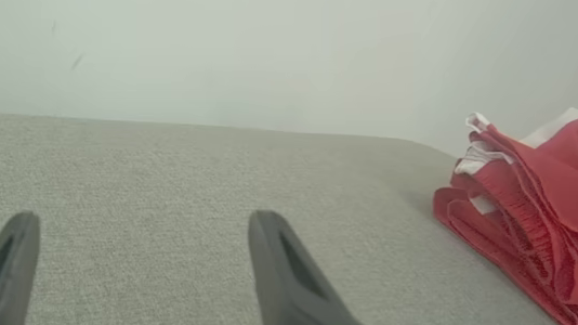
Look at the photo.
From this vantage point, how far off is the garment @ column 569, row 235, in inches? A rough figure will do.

That's 16 inches.

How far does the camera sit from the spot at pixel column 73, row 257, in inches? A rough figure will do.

Its depth is about 10 inches.

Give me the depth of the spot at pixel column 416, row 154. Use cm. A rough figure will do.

Somewhere near 70 centimeters.

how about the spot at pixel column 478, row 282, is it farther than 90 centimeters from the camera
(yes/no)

No

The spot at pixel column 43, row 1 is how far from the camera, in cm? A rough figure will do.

Maybe 53 centimeters.

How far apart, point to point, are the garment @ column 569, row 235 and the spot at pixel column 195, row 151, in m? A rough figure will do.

I get 0.27 meters.

